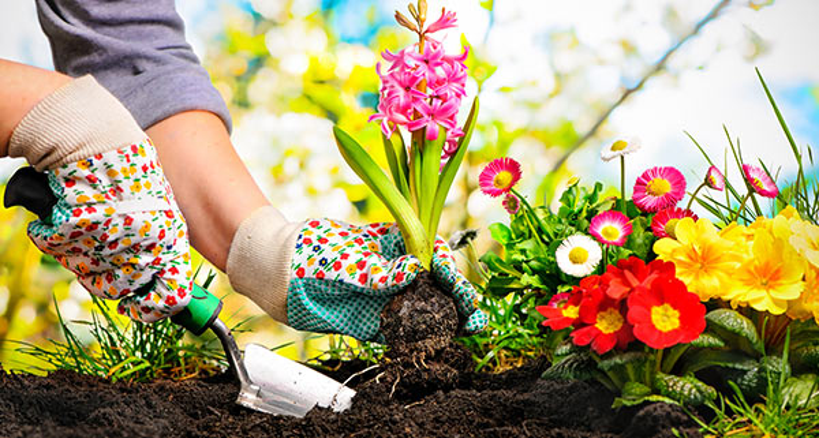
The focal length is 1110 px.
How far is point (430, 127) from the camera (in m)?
0.842
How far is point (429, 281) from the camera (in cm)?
85.9
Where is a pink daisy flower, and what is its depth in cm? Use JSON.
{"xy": [658, 188], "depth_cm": 77.8}
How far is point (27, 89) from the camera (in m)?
0.796
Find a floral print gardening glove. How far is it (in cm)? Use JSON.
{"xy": [107, 201], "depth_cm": 80.5}
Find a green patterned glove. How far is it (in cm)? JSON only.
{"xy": [361, 277], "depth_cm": 87.9}
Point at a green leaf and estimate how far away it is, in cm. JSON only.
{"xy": [453, 167], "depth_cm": 88.4}
